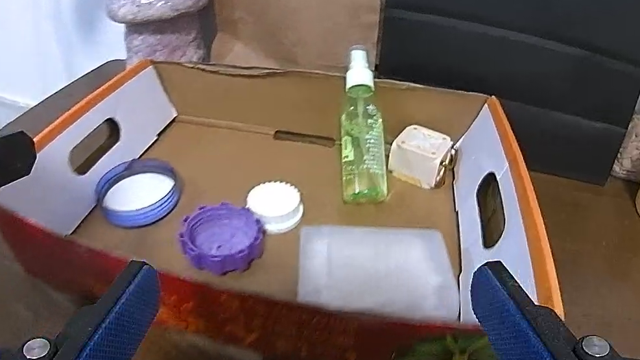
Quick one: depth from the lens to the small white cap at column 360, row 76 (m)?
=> 0.309 metres
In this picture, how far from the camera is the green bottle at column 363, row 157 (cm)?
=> 28.4 centimetres
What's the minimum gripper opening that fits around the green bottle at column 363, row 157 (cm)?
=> 3.1 centimetres
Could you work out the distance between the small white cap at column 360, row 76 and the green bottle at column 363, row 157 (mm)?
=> 68 millimetres
